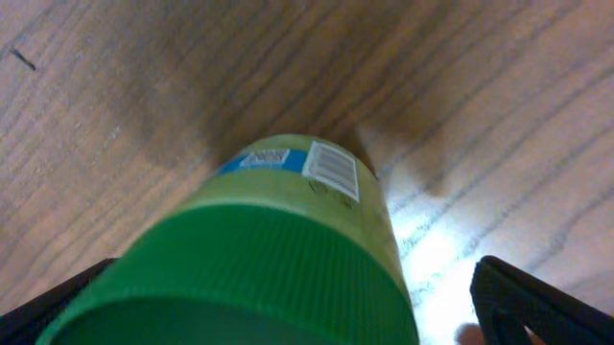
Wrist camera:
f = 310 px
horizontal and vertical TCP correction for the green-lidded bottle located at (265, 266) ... 0.5 cm to the left, 3.9 cm up
